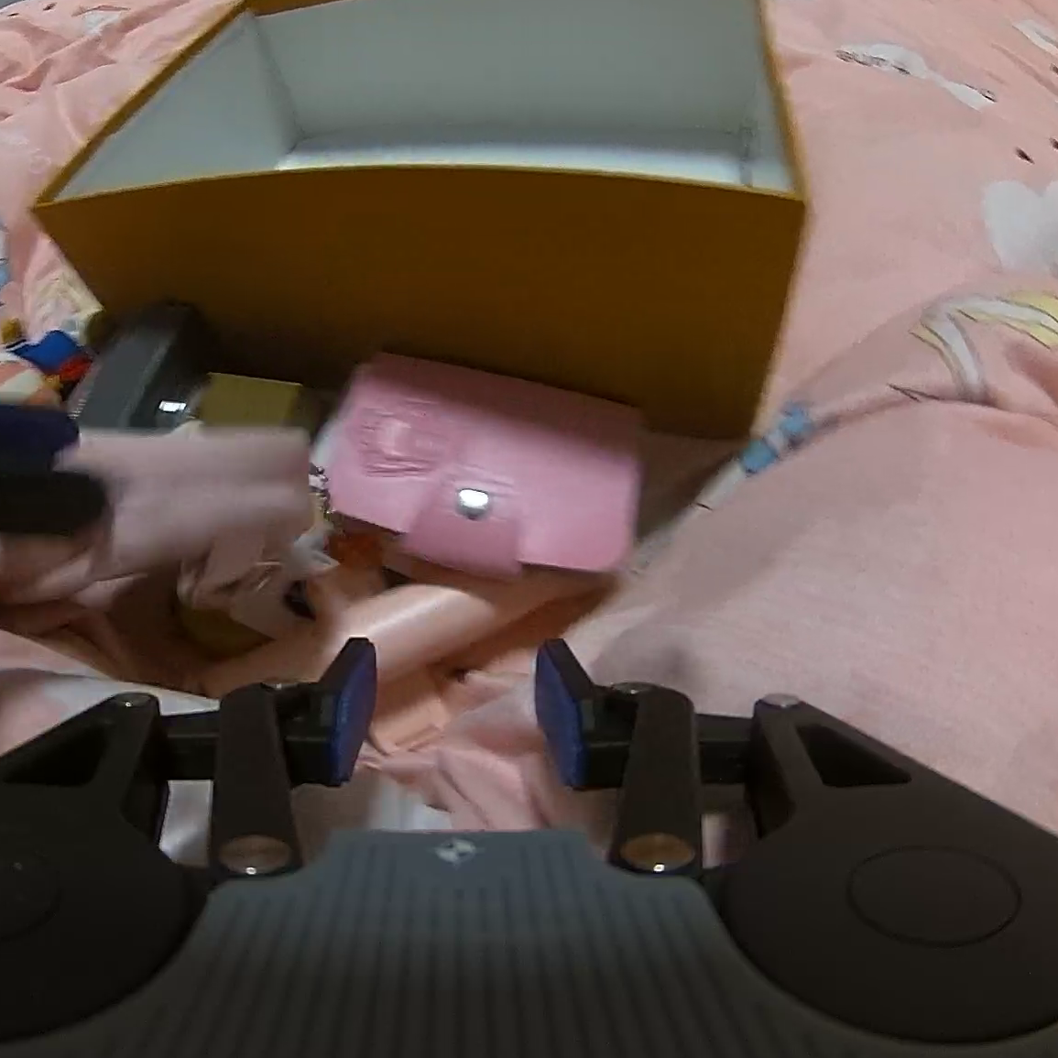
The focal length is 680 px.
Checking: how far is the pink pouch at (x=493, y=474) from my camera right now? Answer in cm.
The pink pouch at (x=493, y=474) sits about 22.7 cm away.

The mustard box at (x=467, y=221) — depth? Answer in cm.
Its depth is about 19.7 cm.

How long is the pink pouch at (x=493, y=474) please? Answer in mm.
Estimated 108 mm.

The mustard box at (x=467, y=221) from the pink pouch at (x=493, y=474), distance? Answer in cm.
They're about 8.3 cm apart.

